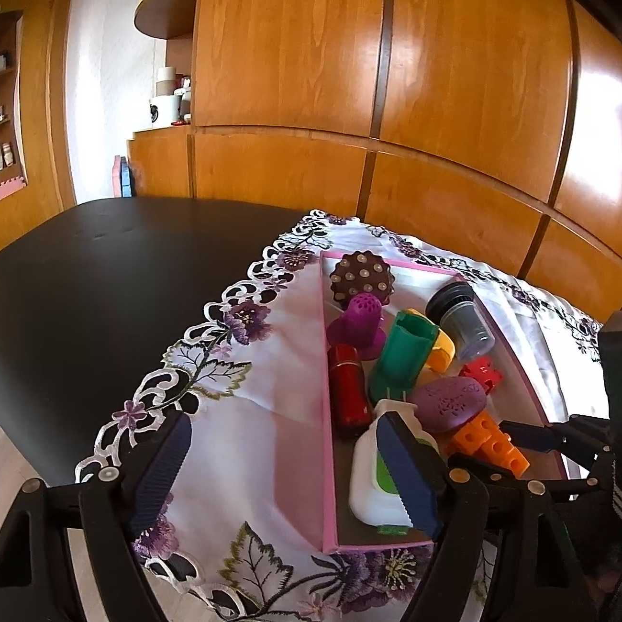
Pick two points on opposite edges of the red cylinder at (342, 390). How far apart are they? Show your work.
Real size ≈ 2.4 cm
Opposite edges: (330, 394), (364, 386)
Size in the image = √((364 − 330)² + (394 − 386)²) = 35 px
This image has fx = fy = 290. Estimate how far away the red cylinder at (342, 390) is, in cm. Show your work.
Distance = focal length × real size ÷ size in the image = 290 × 2.4 ÷ 35 = 19.9 cm
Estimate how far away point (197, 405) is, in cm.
20.5
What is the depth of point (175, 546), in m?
0.130
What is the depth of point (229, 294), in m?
0.313
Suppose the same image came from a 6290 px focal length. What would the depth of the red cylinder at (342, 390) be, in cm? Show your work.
Distance = focal length × real size ÷ size in the image = 6290 × 2.4 ÷ 35 = 431.3 cm
